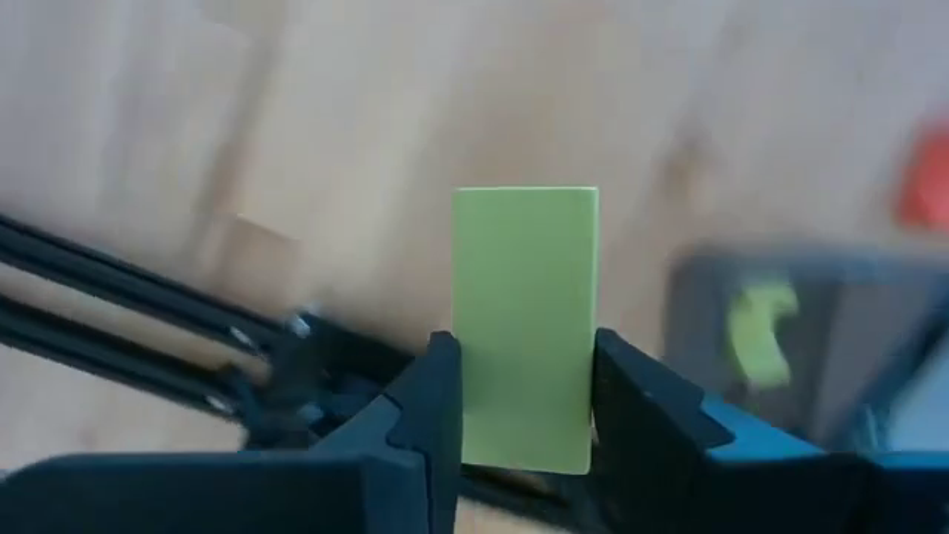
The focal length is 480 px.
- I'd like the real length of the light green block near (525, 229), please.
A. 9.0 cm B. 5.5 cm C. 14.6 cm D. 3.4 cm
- B. 5.5 cm
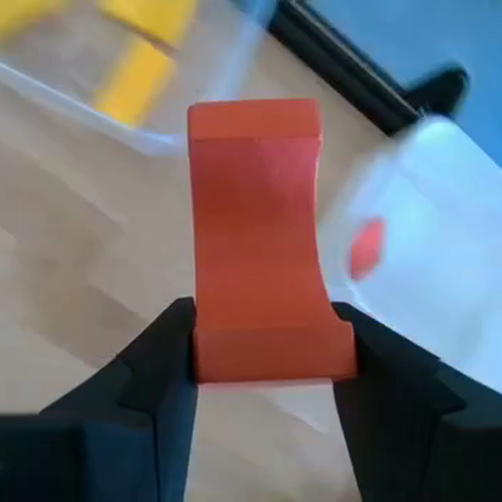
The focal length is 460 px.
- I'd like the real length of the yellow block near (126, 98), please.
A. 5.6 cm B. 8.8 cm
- A. 5.6 cm
